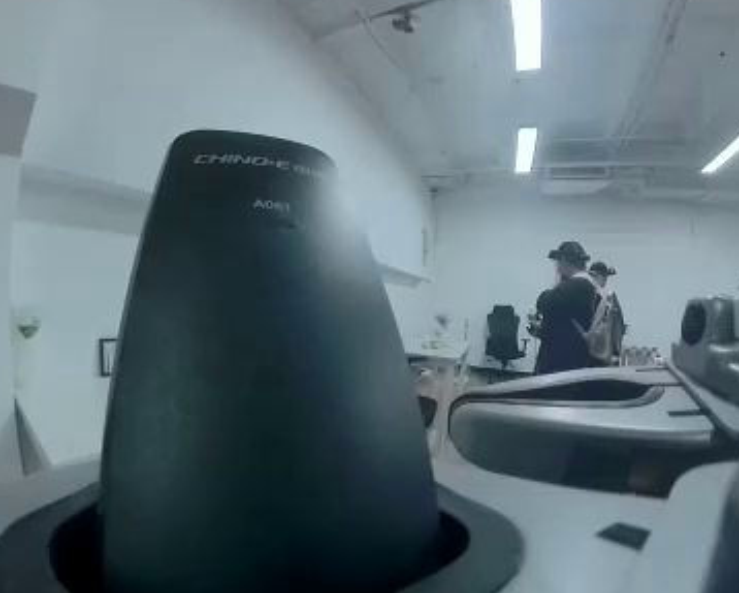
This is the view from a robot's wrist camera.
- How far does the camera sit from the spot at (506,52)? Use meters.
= 2.385
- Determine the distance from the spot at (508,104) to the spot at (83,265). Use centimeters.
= 399.6
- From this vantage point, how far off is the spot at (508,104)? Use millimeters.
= 3158
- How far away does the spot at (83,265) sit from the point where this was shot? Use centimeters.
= 78.2
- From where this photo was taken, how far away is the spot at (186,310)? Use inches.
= 2.8
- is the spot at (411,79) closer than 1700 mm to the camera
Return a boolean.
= false
